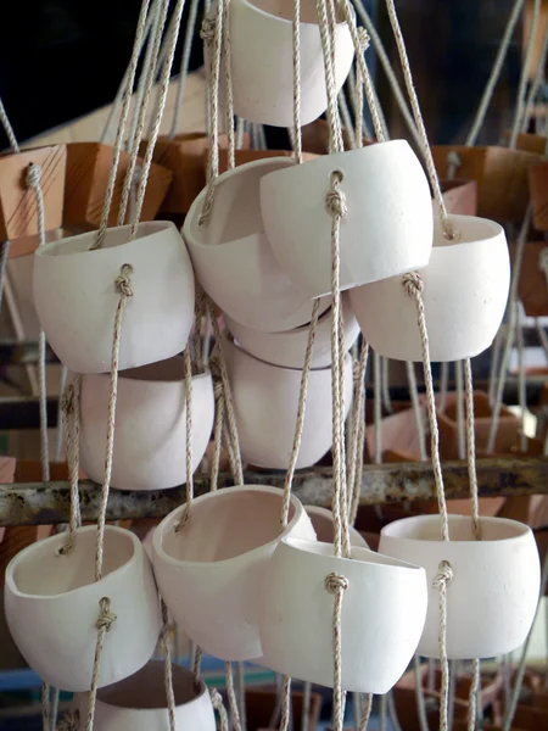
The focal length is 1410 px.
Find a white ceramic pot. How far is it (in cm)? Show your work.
Pixel: (223, 564)
Opposite edges: (197, 643), (249, 486)
Size in the image = sqrt((249 - 197)^2 + (643 - 486)^2) = 165 px
Physical size: about 10.8 cm
Distance from the camera = focal length * physical size / size in the image = 1410 * 10.8 / 165 = 92.3 cm
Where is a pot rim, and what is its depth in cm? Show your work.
Pixel: (222, 496)
Opposite edges: (154, 550), (301, 504)
Size in the image = sqrt((301 - 154)^2 + (550 - 504)^2) = 154 px
Physical size: about 10.5 cm
Distance from the camera = focal length * physical size / size in the image = 1410 * 10.5 / 154 = 96.1 cm
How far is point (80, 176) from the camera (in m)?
1.194
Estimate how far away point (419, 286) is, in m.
0.908
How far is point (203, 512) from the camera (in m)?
0.997
